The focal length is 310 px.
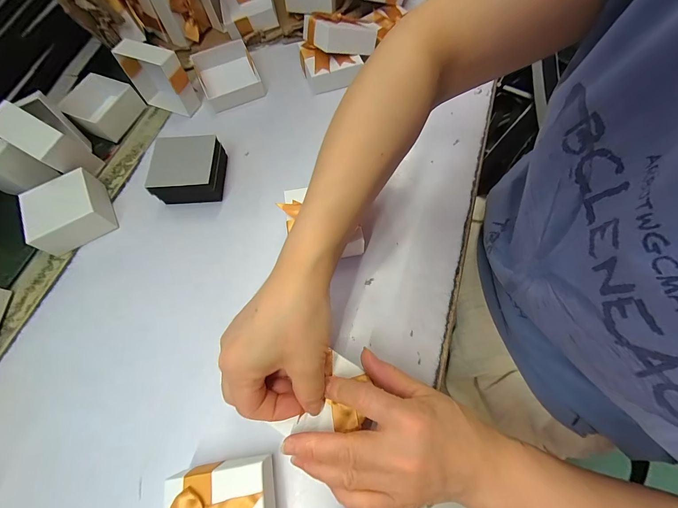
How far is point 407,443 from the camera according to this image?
0.611 ft

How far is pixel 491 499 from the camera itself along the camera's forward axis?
195mm

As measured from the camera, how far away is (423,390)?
22.3cm

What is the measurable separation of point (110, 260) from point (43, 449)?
168 mm

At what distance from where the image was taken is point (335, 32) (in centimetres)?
36.1

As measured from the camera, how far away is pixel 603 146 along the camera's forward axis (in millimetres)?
171

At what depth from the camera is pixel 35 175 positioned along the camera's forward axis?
0.319m

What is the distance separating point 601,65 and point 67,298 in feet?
1.502

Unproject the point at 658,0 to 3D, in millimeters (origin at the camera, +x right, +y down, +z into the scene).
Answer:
(149, -118, 142)

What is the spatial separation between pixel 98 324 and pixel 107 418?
85mm

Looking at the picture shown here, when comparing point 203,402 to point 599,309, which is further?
point 203,402

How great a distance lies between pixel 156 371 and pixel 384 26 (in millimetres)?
491

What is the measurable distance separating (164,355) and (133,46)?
339 millimetres

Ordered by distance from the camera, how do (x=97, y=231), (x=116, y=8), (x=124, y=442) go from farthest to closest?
(x=116, y=8) > (x=97, y=231) > (x=124, y=442)

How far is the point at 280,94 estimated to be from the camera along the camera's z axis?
40.9cm

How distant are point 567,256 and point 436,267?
0.122 metres

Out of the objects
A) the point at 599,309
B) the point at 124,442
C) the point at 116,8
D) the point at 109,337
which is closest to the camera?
the point at 599,309

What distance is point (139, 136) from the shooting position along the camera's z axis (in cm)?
38.4

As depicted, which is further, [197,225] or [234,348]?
[197,225]

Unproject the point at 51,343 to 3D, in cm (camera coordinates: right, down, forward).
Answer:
(-26.6, 8.3, 28.3)

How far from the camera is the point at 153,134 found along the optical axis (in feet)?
1.262

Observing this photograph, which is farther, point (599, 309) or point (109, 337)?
point (109, 337)

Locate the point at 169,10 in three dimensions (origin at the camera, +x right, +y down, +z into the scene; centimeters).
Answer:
(-21.6, -31.1, 39.0)
